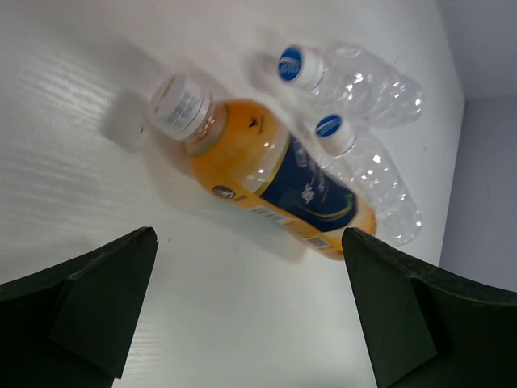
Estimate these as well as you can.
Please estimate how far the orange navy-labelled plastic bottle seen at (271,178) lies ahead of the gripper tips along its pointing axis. Along the gripper's pointing direction, the orange navy-labelled plastic bottle seen at (271,178) lies ahead of the fingertips by 39 mm.
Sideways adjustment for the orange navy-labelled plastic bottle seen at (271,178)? The side offset from the fingertips to the orange navy-labelled plastic bottle seen at (271,178) works out to 12 mm right.
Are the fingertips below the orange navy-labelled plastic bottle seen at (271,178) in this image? Yes.
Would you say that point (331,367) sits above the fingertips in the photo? No.
